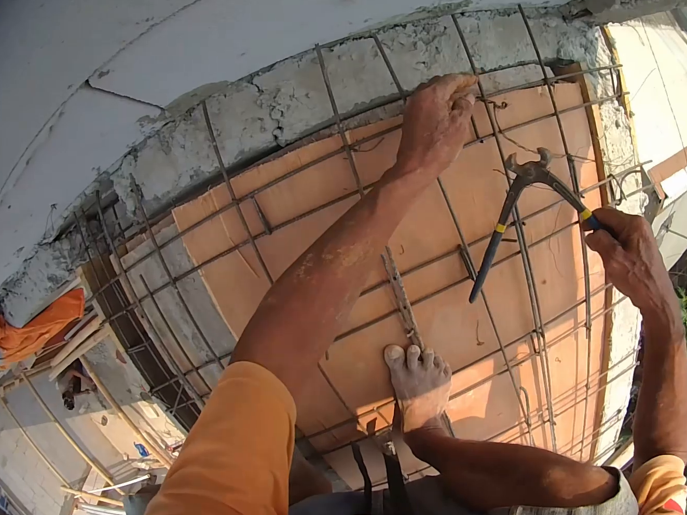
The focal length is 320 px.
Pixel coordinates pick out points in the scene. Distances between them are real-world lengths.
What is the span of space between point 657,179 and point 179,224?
537.9 centimetres

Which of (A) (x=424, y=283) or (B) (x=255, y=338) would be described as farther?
(A) (x=424, y=283)

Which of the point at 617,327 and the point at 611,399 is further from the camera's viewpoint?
the point at 611,399

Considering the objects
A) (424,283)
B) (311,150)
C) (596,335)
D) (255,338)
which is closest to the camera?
(255,338)

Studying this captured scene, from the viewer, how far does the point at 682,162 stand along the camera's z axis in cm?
270.3

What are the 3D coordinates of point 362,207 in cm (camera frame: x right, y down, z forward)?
(1.7, -4.5, 28.5)

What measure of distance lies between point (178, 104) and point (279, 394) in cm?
33.6

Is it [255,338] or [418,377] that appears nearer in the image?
[255,338]

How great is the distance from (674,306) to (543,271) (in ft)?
0.912

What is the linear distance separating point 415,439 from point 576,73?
642 mm

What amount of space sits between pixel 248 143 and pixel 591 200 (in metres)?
0.541

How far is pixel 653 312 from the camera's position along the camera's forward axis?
183 millimetres

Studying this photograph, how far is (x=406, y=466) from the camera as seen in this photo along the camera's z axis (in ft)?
1.814

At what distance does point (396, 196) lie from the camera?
0.282 meters

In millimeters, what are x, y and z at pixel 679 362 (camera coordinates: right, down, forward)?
(314, 110, 161)

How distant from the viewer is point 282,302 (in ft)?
0.859

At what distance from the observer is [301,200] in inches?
15.75

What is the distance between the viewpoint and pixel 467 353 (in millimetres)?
484

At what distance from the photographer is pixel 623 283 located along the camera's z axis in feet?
0.674

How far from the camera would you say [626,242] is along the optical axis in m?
0.206

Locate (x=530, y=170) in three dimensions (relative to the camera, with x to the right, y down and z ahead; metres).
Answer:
(0.191, -0.092, 0.281)

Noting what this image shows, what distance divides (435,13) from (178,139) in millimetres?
374

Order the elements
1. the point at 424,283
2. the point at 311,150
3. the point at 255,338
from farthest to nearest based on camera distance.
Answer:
the point at 424,283
the point at 311,150
the point at 255,338
